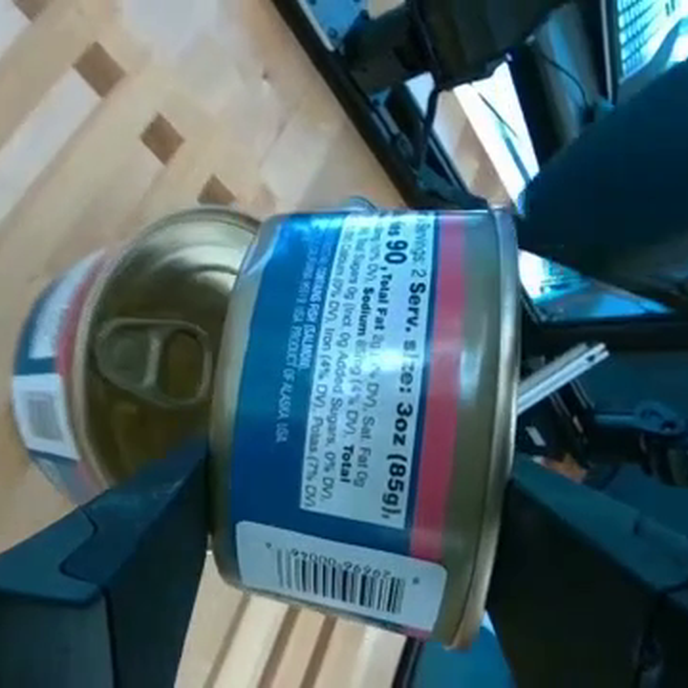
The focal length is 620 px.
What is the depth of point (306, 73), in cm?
50.1
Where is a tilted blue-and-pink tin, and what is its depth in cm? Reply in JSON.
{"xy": [364, 413], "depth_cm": 8.5}
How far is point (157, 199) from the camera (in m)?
0.200
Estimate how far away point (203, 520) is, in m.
0.094
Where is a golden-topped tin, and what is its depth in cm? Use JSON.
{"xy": [132, 373], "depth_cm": 14.0}
